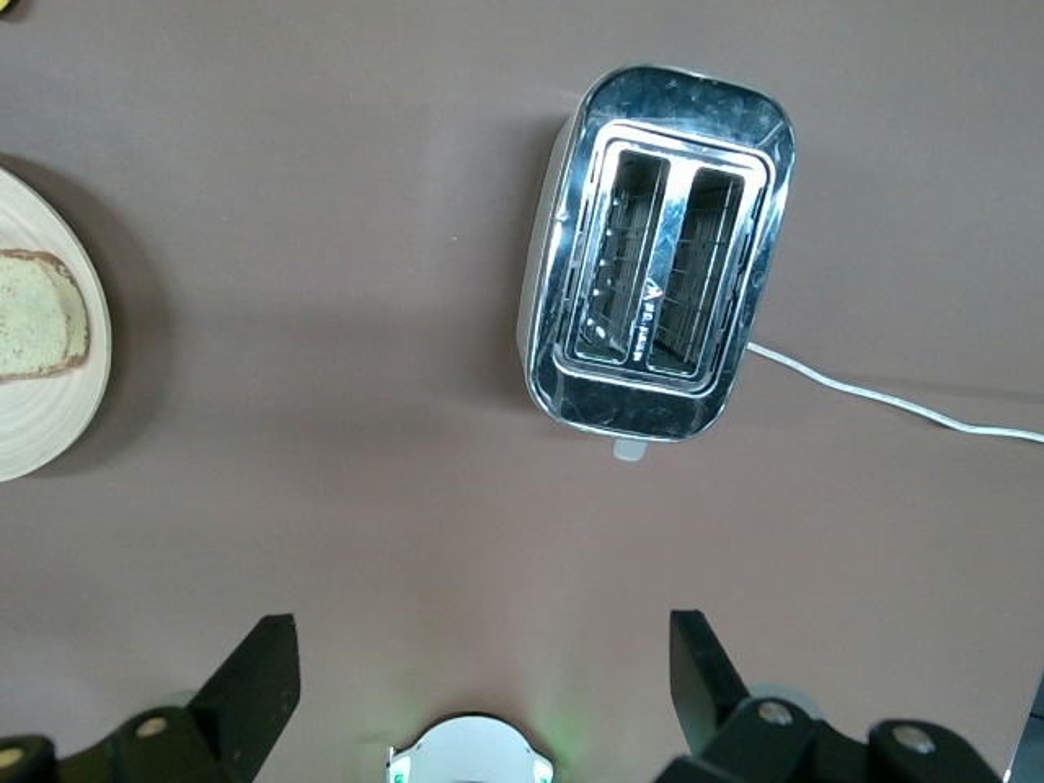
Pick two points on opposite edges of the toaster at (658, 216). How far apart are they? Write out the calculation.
True size ≈ 24.3 cm
Opposite edges: (599, 433), (697, 76)
Apparent size = √((697 - 599)² + (433 - 76)²) = 370 px
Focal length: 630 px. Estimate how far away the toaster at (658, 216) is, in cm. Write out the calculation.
Depth = focal length · true size / apparent size = 630 · 24.3 / 370 = 41.4 cm
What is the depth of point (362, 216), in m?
0.581
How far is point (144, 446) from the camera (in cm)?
62.5
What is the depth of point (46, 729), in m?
0.700
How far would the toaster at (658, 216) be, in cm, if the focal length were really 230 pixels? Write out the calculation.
Depth = focal length · true size / apparent size = 230 · 24.3 / 370 = 15.1 cm
